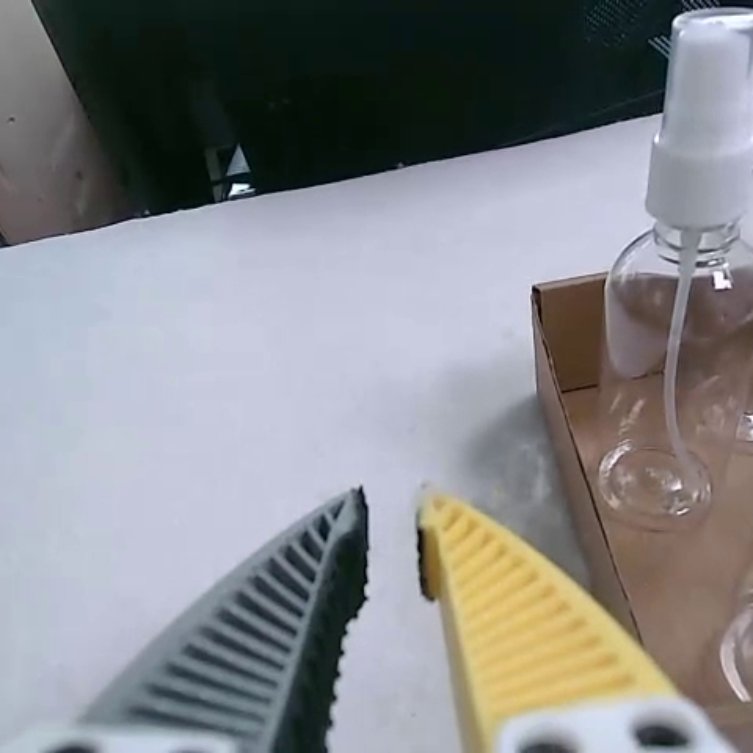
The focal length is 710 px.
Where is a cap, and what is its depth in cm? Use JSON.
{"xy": [702, 149], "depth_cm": 18.1}
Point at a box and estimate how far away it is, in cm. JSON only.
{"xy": [667, 584], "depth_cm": 27.7}
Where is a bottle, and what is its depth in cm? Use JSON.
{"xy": [687, 286], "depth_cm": 21.7}
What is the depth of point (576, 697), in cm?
8.6
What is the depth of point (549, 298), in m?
0.32
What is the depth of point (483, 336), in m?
0.40
